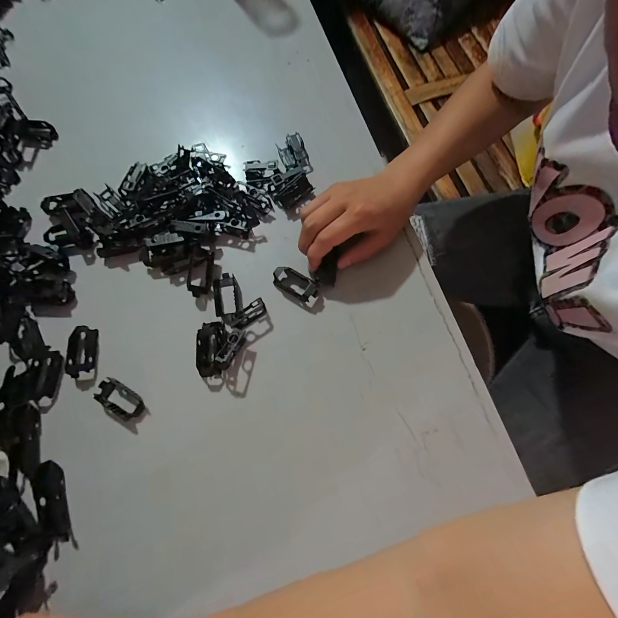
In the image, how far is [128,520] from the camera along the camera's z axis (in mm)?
273

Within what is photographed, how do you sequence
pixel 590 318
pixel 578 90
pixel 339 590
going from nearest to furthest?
pixel 339 590 < pixel 590 318 < pixel 578 90

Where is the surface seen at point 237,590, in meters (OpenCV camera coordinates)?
(-0.057, 0.224, 0.250)

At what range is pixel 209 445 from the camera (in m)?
0.311

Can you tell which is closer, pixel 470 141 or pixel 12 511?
pixel 12 511

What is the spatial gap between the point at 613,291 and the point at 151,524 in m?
0.387

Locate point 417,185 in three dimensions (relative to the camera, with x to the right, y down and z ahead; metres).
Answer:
(0.109, -0.125, 0.318)

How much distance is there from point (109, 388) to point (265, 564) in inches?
8.39

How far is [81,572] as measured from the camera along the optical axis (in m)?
0.257

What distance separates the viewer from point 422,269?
327 millimetres

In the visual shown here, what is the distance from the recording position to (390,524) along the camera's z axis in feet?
0.861

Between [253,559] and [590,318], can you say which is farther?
[253,559]

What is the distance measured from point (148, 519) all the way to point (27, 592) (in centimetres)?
10.0

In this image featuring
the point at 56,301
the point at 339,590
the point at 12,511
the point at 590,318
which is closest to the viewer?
the point at 339,590

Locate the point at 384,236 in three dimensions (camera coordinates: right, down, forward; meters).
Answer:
(0.076, -0.074, 0.318)

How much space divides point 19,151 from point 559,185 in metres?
0.601

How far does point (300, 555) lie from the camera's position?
0.868 feet

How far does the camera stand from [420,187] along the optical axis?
32.4 centimetres

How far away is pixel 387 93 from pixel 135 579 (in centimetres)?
91.7

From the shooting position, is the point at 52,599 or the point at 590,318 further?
the point at 52,599

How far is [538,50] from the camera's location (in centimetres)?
26.0

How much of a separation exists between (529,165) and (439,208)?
34.0cm

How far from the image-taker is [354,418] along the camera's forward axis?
0.316 metres
